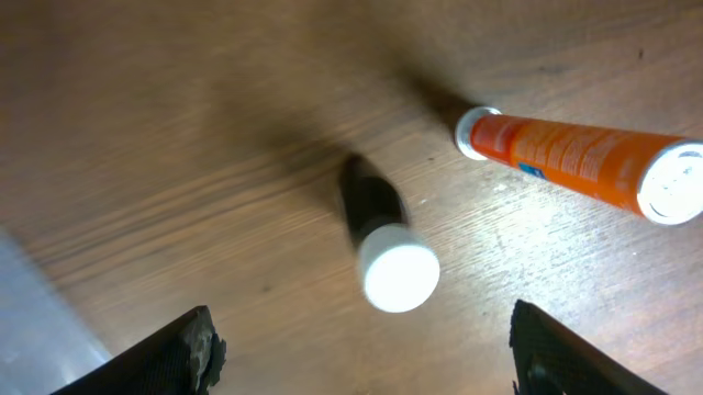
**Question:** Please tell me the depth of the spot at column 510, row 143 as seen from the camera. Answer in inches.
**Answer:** 7.0 in

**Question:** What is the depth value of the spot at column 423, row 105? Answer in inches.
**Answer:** 9.0 in

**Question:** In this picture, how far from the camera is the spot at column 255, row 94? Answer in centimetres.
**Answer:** 21.8 cm

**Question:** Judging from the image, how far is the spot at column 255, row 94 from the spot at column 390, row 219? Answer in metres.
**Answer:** 0.121 m

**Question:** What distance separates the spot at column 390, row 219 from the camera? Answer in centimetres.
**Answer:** 15.8 cm

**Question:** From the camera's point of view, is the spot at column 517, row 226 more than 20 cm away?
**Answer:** yep

